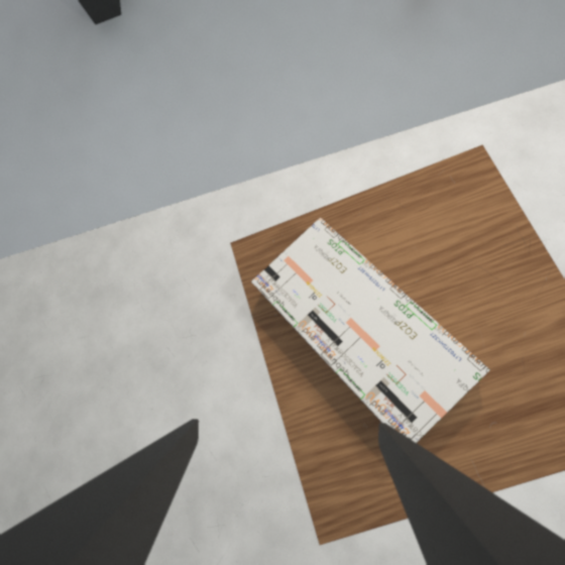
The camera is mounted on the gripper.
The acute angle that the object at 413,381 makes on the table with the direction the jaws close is 47°.
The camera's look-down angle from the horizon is 69°.
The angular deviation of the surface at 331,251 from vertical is 90°.
